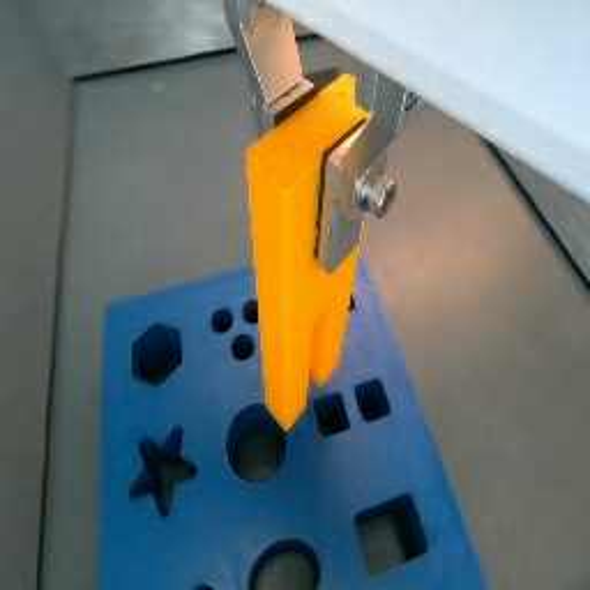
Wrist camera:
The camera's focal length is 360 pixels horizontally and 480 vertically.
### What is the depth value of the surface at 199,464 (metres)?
0.25 m

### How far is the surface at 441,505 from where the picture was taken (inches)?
9 in

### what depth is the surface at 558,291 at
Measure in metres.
0.38 m

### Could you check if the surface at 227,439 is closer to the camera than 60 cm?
yep

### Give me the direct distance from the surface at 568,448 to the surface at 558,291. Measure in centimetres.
13 cm

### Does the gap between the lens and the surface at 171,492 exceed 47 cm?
nope

